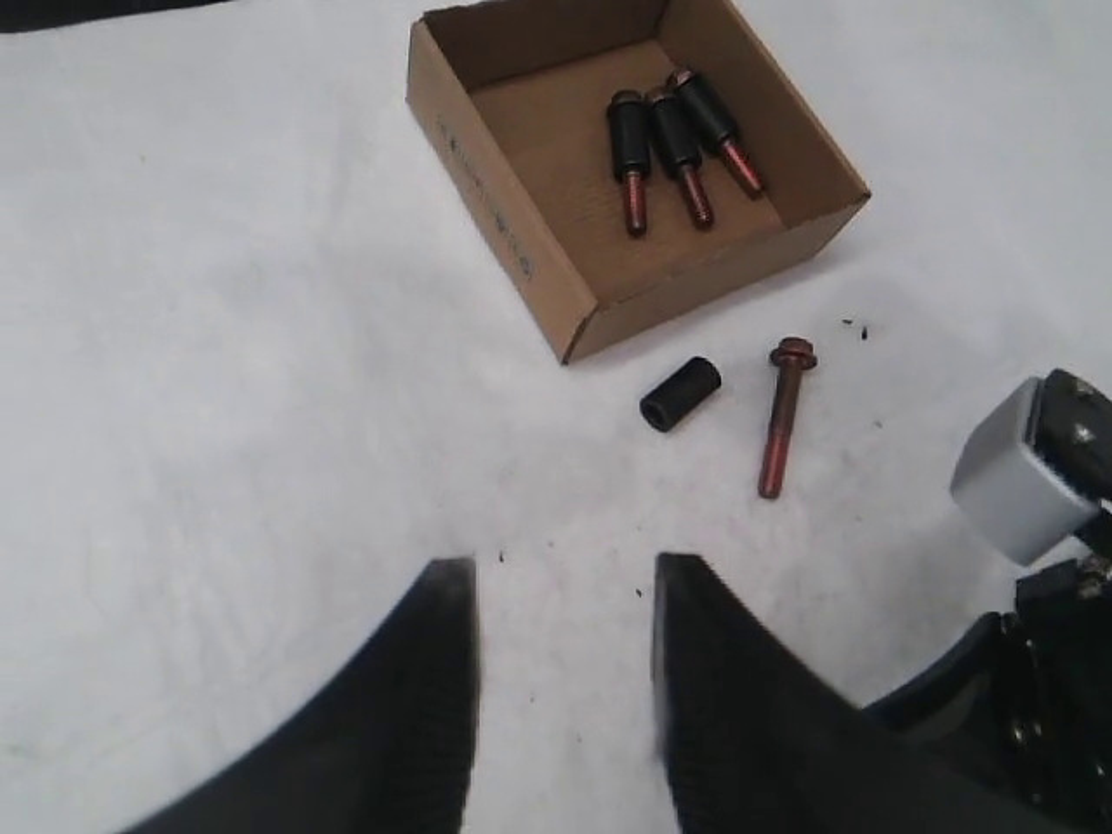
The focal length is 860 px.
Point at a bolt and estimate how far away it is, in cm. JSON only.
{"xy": [793, 355], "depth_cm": 37.5}
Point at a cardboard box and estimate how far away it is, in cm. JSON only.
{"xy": [515, 79], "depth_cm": 41.7}
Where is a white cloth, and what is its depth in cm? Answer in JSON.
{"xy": [284, 391], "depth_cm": 33.2}
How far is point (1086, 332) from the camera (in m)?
0.43
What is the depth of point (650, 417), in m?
0.36
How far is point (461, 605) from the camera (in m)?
0.10
